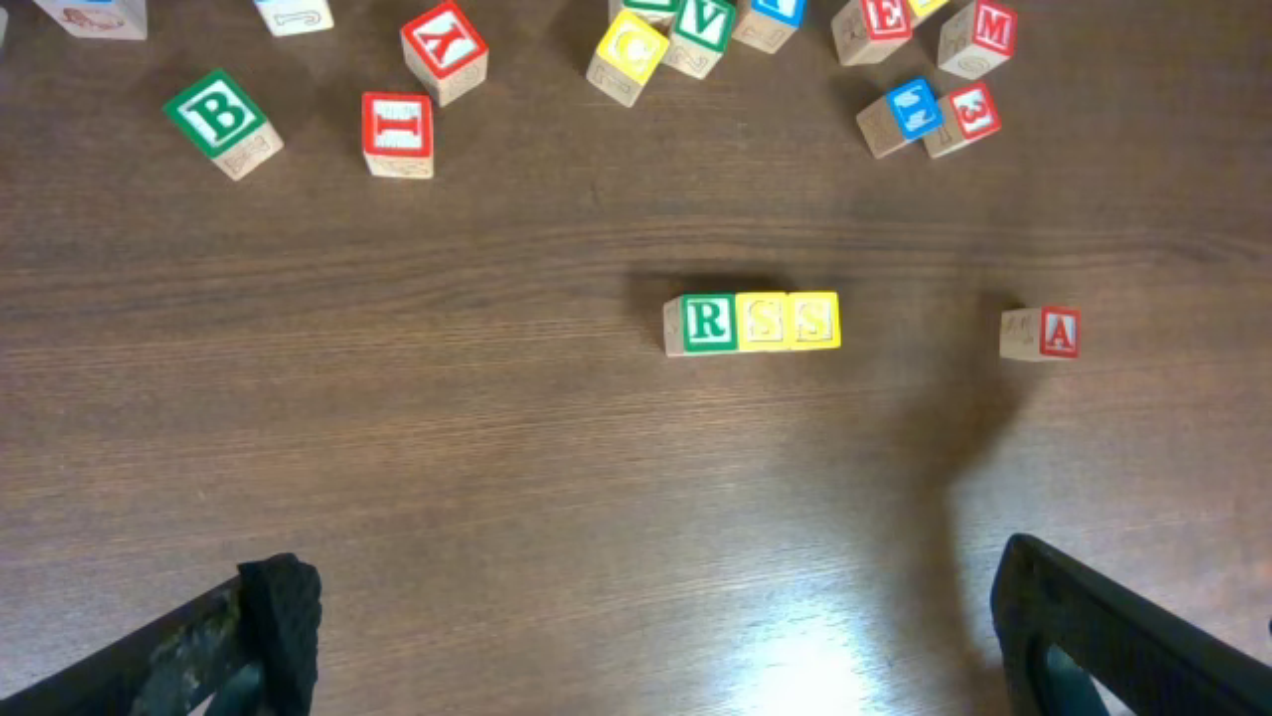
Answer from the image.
Prompt: Is the red block located at (398, 132)'s width under 5 centimetres?
Response: yes

